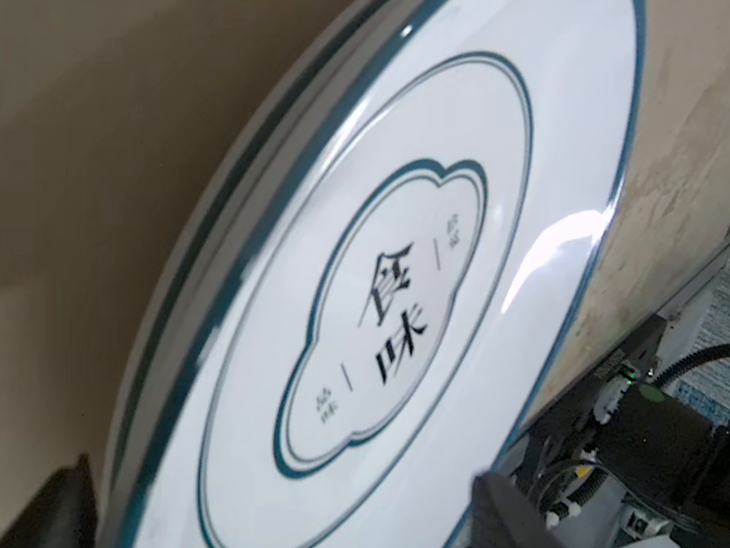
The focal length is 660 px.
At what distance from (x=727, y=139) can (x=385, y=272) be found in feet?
1.401

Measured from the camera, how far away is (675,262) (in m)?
0.537

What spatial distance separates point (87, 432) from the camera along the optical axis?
0.467 ft

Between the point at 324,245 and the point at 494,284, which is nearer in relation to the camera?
the point at 324,245

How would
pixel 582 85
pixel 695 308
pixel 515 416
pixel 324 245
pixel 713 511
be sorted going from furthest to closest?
pixel 695 308 → pixel 713 511 → pixel 515 416 → pixel 582 85 → pixel 324 245

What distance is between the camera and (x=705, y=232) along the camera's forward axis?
0.584 m

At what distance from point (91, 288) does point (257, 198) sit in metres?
0.047

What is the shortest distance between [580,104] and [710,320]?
648mm

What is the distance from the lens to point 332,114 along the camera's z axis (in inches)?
3.86

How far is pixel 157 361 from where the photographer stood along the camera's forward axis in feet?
0.328

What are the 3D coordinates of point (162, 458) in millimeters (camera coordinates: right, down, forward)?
(-28, 23, 95)

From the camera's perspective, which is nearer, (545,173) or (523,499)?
(523,499)

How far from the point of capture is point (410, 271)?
0.592ft

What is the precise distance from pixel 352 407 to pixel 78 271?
87mm

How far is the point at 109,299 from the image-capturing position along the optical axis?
12.9cm

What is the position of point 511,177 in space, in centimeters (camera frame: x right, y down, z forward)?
(4.1, -2.7, 19.5)

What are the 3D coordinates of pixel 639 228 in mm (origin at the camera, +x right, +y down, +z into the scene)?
(161, -30, 418)

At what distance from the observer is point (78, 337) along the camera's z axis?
0.128 metres

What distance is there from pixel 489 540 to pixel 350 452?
0.311 ft

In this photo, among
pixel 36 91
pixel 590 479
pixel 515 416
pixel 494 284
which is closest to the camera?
pixel 36 91

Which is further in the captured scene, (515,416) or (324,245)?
(515,416)

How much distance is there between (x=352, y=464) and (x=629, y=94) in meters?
0.131

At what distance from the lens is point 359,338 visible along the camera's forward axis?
17.5cm
